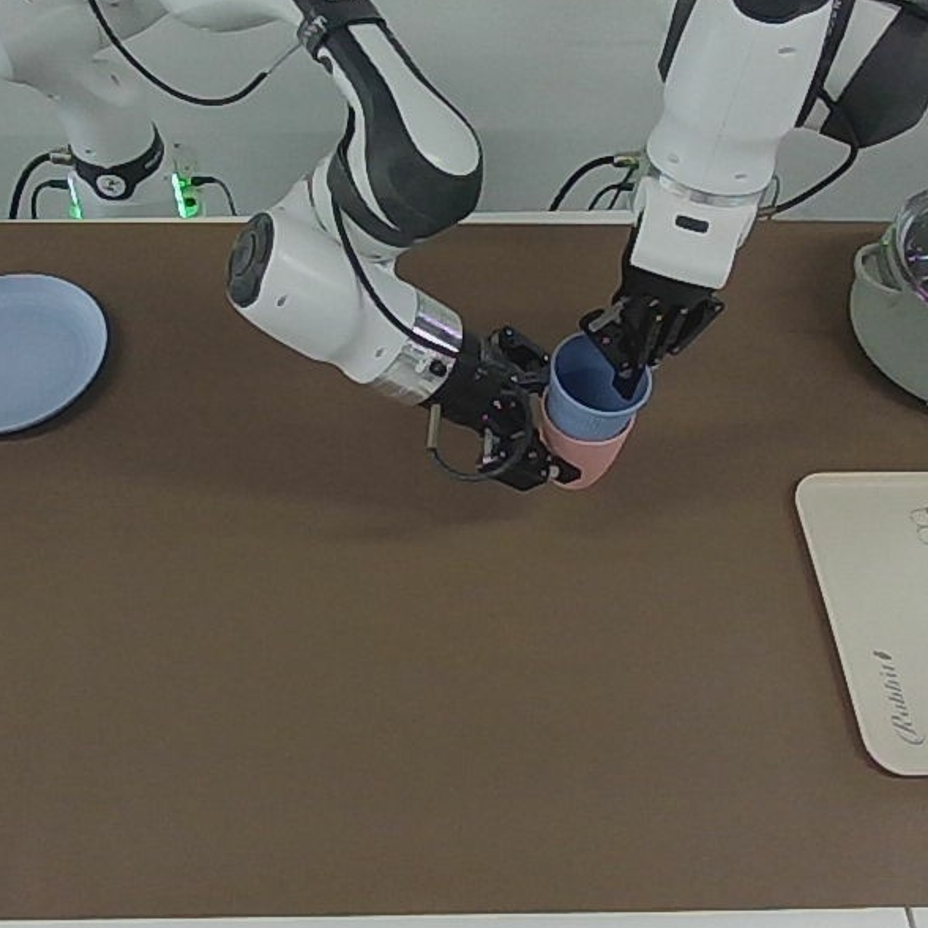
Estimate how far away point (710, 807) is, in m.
0.84
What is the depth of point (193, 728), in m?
0.86
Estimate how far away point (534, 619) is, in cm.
93.3
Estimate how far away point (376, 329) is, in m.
0.72
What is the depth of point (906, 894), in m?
0.79
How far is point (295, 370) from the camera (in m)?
1.11
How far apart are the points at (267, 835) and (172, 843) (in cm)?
7.9
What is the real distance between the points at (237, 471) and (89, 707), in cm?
27.3
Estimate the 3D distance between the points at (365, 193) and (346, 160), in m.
0.03
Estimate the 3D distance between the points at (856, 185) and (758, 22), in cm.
169.0
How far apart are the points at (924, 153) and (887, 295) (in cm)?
118.9
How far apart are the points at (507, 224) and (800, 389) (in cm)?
41.2
